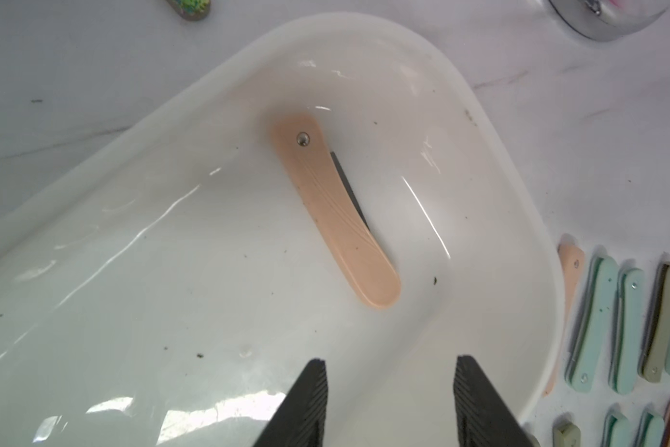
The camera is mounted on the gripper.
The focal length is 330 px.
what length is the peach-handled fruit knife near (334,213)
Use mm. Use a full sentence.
The longest side of the peach-handled fruit knife near (334,213) is approximately 104 millimetres.
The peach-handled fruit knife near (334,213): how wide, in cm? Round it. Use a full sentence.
The real width of the peach-handled fruit knife near (334,213) is roughly 2 centimetres.
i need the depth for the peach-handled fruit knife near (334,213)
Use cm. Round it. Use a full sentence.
The distance from the camera to the peach-handled fruit knife near (334,213) is 15 centimetres.
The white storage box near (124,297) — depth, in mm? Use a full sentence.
The depth of the white storage box near (124,297) is 125 millimetres.
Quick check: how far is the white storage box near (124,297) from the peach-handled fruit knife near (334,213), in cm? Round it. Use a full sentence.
The 3D distance between the white storage box near (124,297) and the peach-handled fruit knife near (334,213) comes to 9 centimetres.
